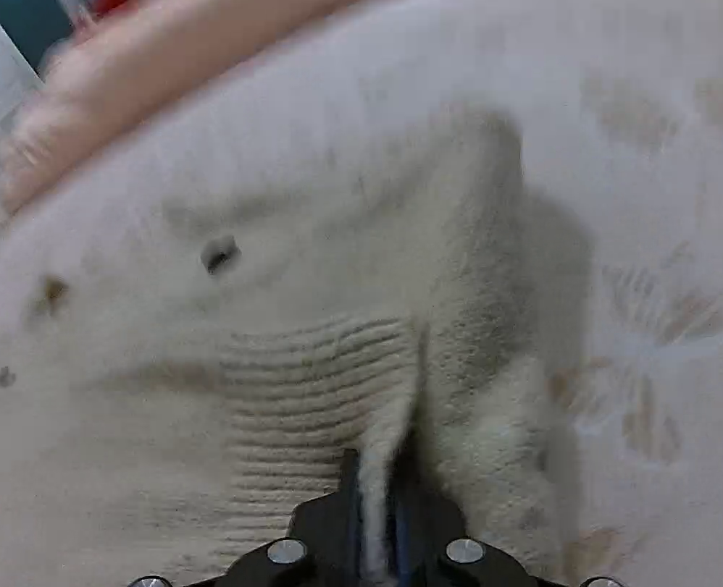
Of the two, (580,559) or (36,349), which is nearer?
(580,559)

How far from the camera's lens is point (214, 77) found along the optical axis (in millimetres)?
584

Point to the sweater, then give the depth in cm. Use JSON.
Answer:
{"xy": [252, 319], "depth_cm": 17.2}

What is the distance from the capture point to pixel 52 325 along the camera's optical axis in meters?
0.285

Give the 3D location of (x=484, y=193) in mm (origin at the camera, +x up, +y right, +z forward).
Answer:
(32, 38, 137)

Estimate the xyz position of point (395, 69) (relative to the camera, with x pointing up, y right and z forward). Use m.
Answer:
(0.175, 0.024, 0.319)

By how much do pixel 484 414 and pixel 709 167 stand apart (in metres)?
0.151

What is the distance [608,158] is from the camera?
0.167 m

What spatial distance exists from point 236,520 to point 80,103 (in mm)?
754

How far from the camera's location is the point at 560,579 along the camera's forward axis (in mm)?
81

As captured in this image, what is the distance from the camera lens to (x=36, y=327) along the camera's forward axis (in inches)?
11.88

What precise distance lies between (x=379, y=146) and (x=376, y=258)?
9.9 cm

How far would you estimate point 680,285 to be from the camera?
117 mm

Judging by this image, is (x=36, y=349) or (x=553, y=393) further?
(x=36, y=349)

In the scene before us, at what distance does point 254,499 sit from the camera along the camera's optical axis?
0.386 ft

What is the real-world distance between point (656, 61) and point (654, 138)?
0.354ft

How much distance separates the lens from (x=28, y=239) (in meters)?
0.540

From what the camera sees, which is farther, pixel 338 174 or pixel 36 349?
pixel 36 349
